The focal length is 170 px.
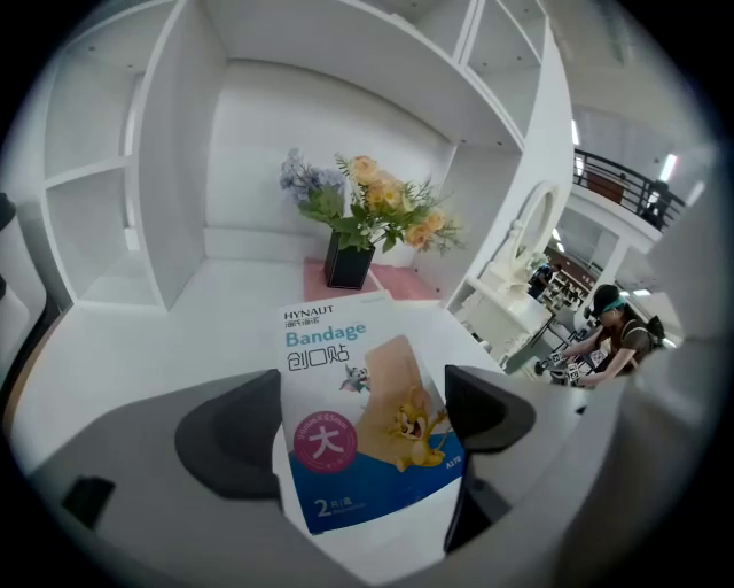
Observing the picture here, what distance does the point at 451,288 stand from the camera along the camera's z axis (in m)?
0.515

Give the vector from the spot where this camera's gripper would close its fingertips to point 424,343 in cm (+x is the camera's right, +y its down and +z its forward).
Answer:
(12.8, 6.7, 26.4)

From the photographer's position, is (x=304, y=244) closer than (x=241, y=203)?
No

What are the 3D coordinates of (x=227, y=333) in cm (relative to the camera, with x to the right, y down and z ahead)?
(-23.0, 7.1, 23.9)

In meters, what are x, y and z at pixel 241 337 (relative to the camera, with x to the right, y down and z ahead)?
(-0.205, 0.076, 0.245)

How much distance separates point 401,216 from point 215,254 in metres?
0.480

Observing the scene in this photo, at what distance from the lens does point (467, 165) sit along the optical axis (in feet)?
1.400

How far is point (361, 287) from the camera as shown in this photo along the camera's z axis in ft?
1.430

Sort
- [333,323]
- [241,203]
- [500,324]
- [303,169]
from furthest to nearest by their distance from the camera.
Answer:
1. [500,324]
2. [241,203]
3. [303,169]
4. [333,323]

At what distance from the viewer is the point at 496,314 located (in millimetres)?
810

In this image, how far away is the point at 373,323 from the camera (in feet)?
0.371

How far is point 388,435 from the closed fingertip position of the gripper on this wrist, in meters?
0.041

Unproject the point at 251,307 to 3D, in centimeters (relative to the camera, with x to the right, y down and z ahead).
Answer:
(-22.3, 3.1, 30.2)

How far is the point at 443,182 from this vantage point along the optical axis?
0.515 m

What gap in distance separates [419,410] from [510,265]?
4.361ft

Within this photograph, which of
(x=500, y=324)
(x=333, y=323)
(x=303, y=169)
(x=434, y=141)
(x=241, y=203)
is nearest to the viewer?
(x=333, y=323)

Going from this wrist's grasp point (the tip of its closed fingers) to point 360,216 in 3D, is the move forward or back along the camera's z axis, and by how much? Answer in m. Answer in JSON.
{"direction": "forward", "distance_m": 0.157}

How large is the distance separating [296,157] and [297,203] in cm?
10.2

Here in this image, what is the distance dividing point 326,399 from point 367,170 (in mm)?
254

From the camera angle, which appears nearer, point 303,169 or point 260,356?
point 260,356

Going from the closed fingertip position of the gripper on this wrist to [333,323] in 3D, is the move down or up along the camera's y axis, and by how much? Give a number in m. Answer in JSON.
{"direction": "up", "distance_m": 0.033}

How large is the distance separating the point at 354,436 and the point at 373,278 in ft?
1.510

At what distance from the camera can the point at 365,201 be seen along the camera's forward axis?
9.35 inches

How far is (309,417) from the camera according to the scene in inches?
2.96

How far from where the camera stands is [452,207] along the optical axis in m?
0.496

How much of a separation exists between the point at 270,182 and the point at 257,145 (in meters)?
0.095
